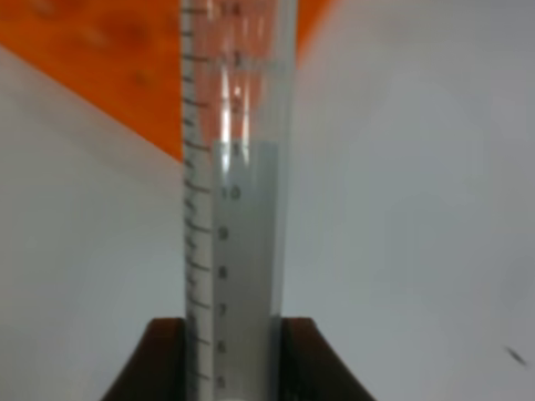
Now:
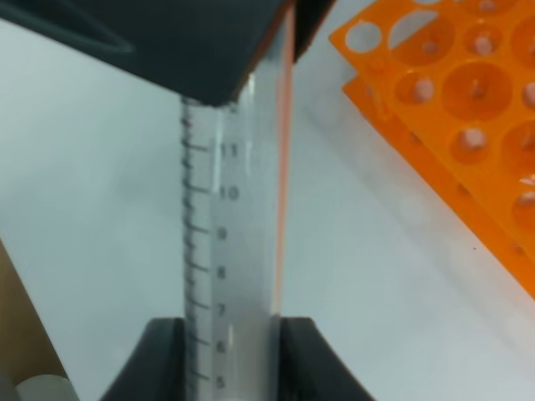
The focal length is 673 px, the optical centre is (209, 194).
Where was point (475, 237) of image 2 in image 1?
[72, 88]
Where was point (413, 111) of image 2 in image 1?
out of view
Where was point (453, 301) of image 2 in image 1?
[68, 145]
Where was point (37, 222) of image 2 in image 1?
out of view
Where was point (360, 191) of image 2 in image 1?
out of view
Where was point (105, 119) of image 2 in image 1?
out of view
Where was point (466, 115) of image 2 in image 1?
out of view
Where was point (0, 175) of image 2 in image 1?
out of view
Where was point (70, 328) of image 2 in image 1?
out of view
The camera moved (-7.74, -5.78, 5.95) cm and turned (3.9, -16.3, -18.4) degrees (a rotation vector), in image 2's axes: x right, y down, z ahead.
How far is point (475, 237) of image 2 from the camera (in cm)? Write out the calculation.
Same point in image 1: (72, 88)
Lens distortion: small
Without the rotation = (72, 88) rotated by (-3.9, 16.3, 18.4) degrees = (295, 128)
Parallax in x = 295 − 475 = -180 px
Pixels from centre = 295 − 209 = 86 px
Depth = (focal length × move right − pixels from centre × move ahead) / parallax = (673 × (-7.74) − 86 × 5.95) / (-180) = (-5209.02 − 511.7) / (-180) = -5720.72 / (-180) = 31.8 cm
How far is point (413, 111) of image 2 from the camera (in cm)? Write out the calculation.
Same point in image 1: out of view, so can't triangulate
Estimated depth ≈ 28.5 cm
